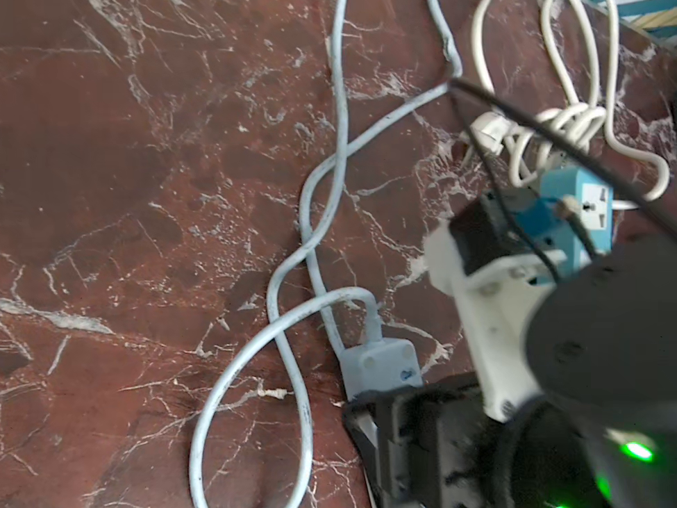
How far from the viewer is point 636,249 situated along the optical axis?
0.156 metres

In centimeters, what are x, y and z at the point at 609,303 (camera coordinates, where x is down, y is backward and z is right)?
(1.4, -14.4, 7.3)

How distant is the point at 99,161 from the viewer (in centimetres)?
26.1

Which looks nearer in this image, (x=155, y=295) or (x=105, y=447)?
(x=105, y=447)

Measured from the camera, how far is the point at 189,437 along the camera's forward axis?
0.255 metres

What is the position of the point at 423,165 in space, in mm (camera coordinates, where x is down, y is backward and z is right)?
(-65, -413, 64)

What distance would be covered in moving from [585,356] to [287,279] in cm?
21.0

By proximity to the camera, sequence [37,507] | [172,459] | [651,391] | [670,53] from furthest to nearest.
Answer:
[670,53]
[172,459]
[37,507]
[651,391]

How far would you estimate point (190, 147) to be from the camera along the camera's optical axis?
0.296 meters

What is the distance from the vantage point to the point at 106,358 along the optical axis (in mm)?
239

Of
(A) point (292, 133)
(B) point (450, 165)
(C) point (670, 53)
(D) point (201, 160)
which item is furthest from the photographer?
(C) point (670, 53)

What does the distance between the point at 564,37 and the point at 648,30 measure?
0.231m

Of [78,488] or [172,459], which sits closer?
[78,488]

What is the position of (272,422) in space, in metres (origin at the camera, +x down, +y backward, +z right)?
(0.102, -0.288, -0.044)

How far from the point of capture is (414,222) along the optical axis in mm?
395

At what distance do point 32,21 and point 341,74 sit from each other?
21.1cm

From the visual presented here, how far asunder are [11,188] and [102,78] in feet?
0.277

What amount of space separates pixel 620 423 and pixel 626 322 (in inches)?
1.20

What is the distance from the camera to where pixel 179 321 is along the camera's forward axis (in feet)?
0.877

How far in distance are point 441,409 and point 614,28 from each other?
1.711ft

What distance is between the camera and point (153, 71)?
294 mm

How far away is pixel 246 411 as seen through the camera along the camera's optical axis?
0.916 ft

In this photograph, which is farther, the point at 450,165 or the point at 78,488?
the point at 450,165
